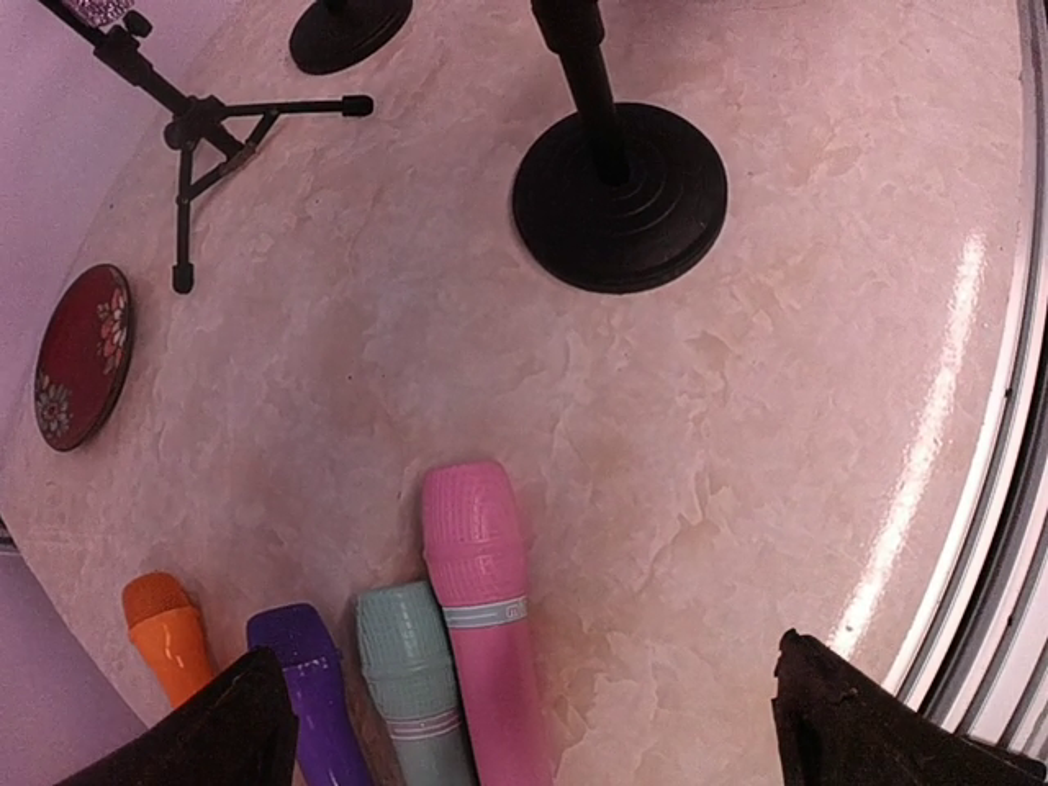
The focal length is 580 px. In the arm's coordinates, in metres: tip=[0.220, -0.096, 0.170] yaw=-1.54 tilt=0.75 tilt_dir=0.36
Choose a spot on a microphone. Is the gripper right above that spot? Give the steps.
Microphone: at (402, 637)
Spot straight below the gripper: (637, 590)
Error right in the picture ≈ -0.095 m
Error up in the picture ≈ -0.018 m
Picture right, in the arm's axes = (cos(yaw), sin(yaw)) = (cos(-1.54), sin(-1.54)) = (0.031, -1.000)
Picture up, in the arm's axes = (-sin(yaw), cos(yaw)) = (1.000, 0.031)
Move = error right × picture right + error up × picture up = -0.095 × (0.031, -1.000) + (-0.018) × (1.000, 0.031) = (-0.021, 0.094) m
Target = tip + move = (0.220, -0.096) + (-0.021, 0.094) = (0.199, -0.002) m
Length of the move = √((-0.021)² + 0.094²) = 0.096 m
Lined up (within 0.02 m)? 0.096 ≥ 0.02, so no
